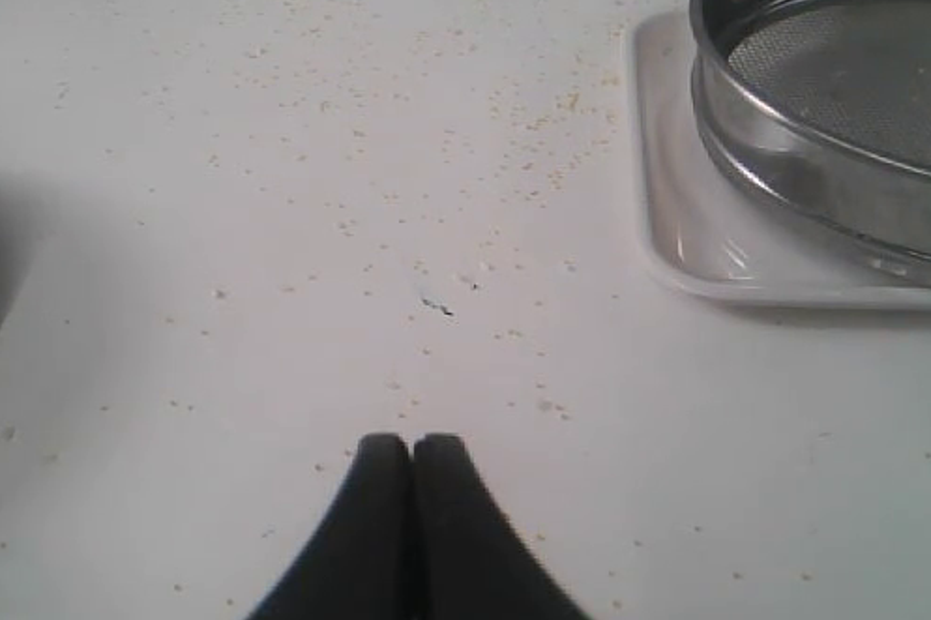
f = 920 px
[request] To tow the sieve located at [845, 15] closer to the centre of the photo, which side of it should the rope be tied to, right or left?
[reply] left
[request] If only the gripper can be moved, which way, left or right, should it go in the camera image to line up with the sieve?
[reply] right
